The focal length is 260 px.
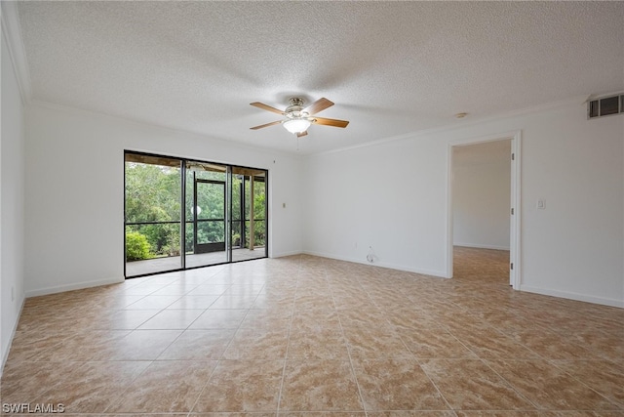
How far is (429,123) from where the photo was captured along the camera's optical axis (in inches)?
165

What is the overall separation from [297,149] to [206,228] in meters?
2.69

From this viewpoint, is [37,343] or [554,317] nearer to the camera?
[37,343]

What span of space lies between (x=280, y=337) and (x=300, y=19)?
2.62 meters

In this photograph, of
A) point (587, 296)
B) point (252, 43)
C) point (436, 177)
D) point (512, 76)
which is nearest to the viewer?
point (252, 43)

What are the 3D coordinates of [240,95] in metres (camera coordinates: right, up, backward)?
(-0.87, 1.37, -3.13)

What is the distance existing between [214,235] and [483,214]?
7747 millimetres

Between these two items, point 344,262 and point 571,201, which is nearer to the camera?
point 571,201

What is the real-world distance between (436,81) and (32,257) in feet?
17.7

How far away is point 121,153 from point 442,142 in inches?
208

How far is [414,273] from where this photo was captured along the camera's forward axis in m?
4.69

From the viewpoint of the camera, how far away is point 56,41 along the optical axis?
2148 mm

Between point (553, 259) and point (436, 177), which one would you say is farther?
point (436, 177)

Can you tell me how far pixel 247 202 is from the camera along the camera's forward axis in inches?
256

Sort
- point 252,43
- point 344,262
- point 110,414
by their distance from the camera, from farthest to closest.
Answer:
point 344,262 → point 252,43 → point 110,414

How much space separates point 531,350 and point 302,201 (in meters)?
5.28

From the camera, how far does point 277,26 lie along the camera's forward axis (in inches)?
77.8

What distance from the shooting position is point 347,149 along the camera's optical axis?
585 cm

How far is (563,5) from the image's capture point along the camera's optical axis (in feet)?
5.80

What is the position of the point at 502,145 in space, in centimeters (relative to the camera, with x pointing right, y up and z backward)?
(405, 133, -549)

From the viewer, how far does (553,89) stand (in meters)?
2.99

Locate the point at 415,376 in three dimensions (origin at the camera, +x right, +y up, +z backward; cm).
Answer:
(73, -118, -182)

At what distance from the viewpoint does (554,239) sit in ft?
11.4
